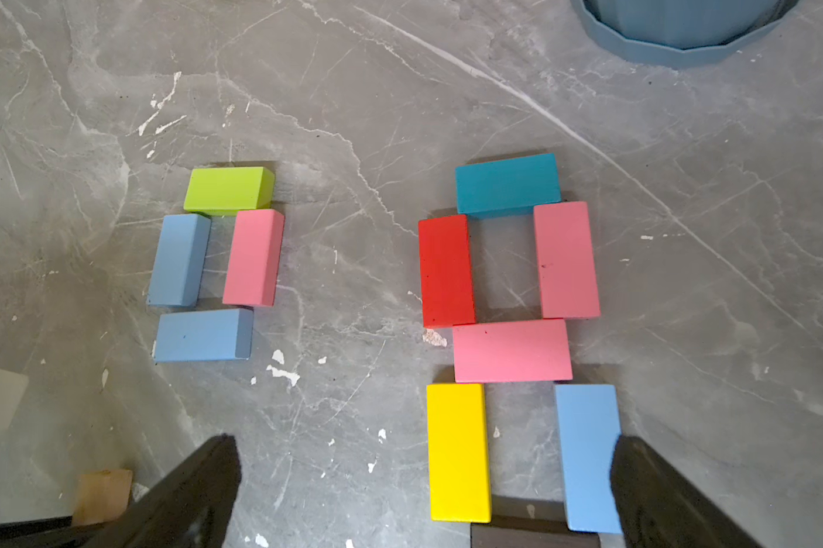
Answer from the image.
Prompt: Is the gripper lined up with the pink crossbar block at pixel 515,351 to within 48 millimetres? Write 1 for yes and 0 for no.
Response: 0

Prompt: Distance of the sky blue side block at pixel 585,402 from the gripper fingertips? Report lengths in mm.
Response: About 132 millimetres.

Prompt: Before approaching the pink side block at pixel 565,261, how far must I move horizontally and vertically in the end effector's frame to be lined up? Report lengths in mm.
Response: 79 millimetres to the right and 21 millimetres down.

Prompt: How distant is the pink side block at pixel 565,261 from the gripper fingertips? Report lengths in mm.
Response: About 149 millimetres.

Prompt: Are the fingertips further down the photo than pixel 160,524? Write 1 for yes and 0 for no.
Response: 0.

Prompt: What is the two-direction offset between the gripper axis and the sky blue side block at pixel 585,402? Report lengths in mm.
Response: 82 millimetres to the right and 69 millimetres down.

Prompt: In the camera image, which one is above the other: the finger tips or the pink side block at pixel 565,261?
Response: The pink side block at pixel 565,261.

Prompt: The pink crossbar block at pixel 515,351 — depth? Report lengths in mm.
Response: About 208 millimetres.

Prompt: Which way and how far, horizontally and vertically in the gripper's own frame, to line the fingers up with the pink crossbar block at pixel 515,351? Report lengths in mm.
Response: 51 millimetres to the right and 57 millimetres down.

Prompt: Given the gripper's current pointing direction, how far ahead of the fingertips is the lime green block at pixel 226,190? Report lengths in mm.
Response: About 198 millimetres.

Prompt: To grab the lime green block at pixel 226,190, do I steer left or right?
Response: Left.

